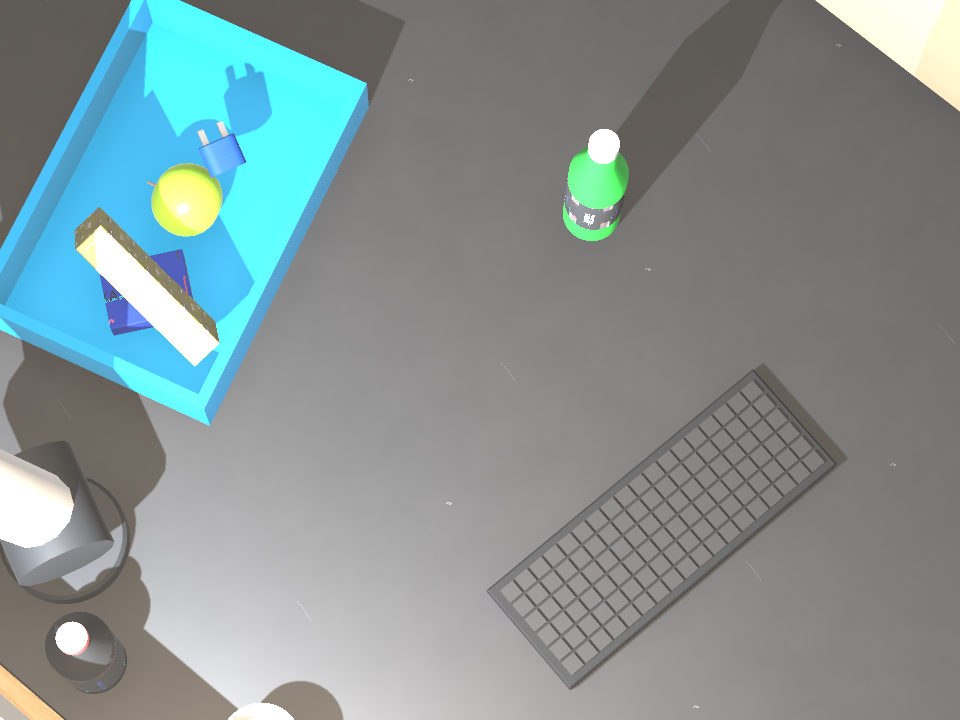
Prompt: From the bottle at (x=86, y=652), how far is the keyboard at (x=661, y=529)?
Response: roughly 0.59 m

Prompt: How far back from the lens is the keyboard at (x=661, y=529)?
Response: roughly 2.74 m

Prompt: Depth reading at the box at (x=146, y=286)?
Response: roughly 2.68 m

